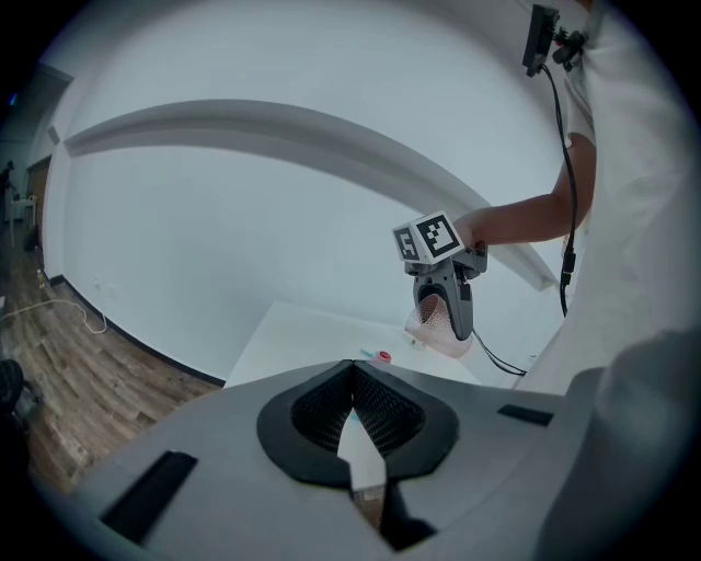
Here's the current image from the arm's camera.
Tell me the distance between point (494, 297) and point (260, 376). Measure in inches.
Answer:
about 54 inches
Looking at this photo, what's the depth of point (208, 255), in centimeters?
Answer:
about 61 centimeters
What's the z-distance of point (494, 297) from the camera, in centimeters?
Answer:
about 95 centimeters
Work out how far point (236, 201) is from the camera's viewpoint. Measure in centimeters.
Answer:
about 57 centimeters
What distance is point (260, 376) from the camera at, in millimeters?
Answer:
about 299 millimeters
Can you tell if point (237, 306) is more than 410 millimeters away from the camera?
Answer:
yes
